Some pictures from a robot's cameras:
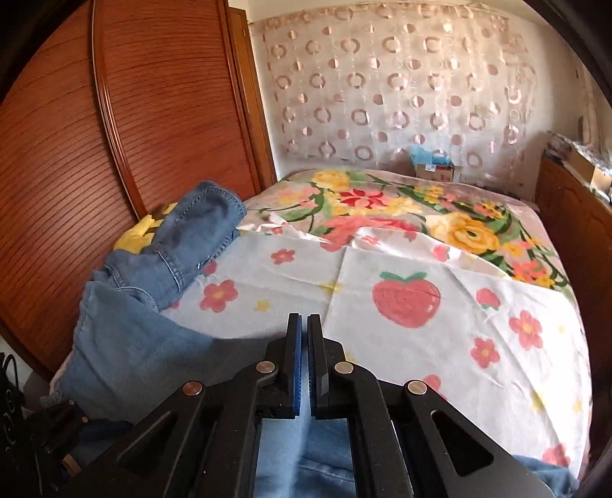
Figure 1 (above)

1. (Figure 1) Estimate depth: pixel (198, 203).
That's 0.391 m.
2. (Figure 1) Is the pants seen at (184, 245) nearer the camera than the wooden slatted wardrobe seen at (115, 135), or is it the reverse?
The pants, I think.
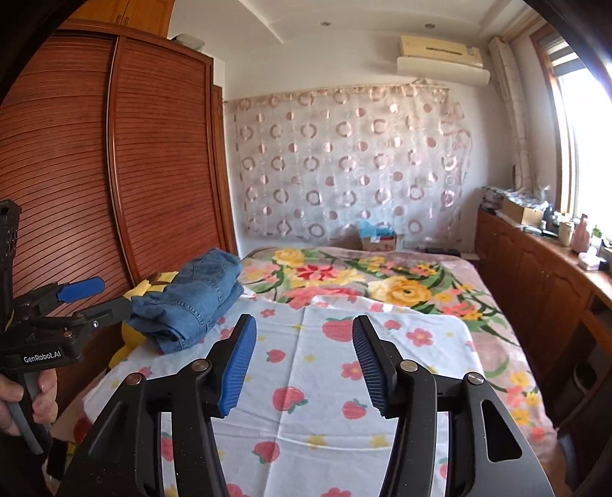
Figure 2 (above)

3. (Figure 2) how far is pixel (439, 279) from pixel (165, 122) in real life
It's about 1.657 m.
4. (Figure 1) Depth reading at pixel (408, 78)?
Roughly 1.278 m from the viewpoint.
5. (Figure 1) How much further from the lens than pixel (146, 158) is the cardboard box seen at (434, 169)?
Approximately 0.781 m.
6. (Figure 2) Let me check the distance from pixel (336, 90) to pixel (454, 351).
~2.331 m
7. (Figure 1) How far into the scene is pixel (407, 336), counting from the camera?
Its depth is about 0.218 m.
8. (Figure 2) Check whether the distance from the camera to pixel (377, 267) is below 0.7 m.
no
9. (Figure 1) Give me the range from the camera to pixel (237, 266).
Depth: 0.343 m.
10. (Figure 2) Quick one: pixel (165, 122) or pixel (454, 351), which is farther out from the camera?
Pixel (165, 122) sits farther back.
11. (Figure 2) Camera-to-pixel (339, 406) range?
About 0.353 m.
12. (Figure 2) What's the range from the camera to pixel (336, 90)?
1.844 m or so.
